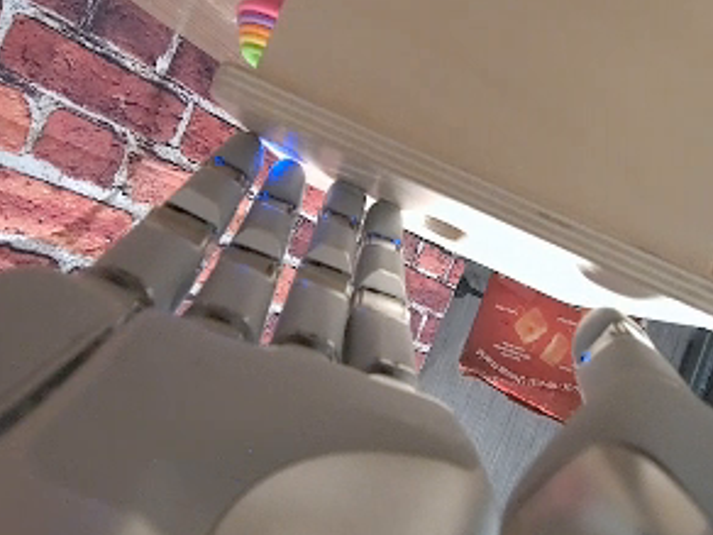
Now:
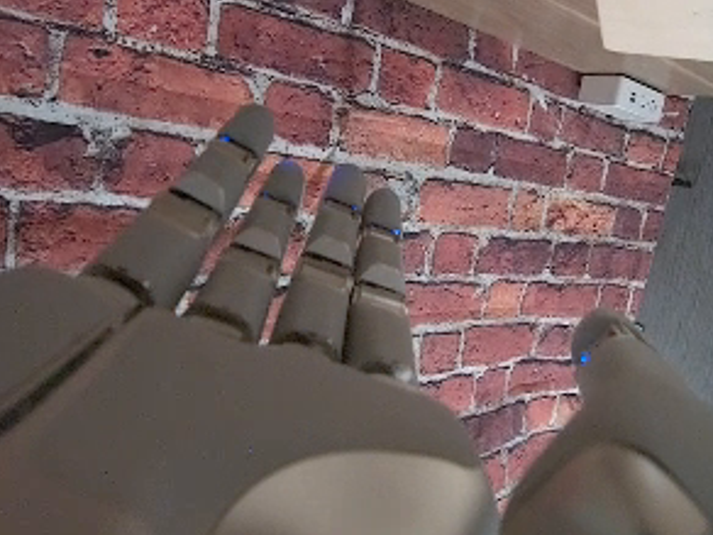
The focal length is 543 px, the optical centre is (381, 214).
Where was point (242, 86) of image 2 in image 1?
[20, 103]
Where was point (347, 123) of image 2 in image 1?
[138, 169]
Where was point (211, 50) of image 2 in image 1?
out of view
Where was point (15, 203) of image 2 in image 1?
out of view
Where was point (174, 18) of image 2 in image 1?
out of view
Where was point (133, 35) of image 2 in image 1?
out of view
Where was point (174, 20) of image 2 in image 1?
out of view
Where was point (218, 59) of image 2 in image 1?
out of view
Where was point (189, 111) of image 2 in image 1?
out of view
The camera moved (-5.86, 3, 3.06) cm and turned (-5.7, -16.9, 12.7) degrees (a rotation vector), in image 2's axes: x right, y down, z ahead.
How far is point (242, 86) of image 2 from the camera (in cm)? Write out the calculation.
In image 1: (20, 103)
Lens distortion: small, but non-square pixels can throw off triangulation
Estimated depth ≈ 57.4 cm
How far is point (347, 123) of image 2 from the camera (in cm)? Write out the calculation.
In image 1: (138, 169)
Lens distortion: small
Without the rotation = (138, 169) rotated by (5.7, 16.9, -12.7) degrees = (301, 154)
Parallax in x = 301 - 347 = -46 px
Pixels from centre = 301 - 381 = -80 px
Depth = (focal length * move right - pixels from centre * move ahead) / parallax = (543 * (-5.86) - (-80) * 3.06) / (-46) = (-3181.98 - (-244.8)) / (-46) = -2937.18 / (-46) = 63.9 cm
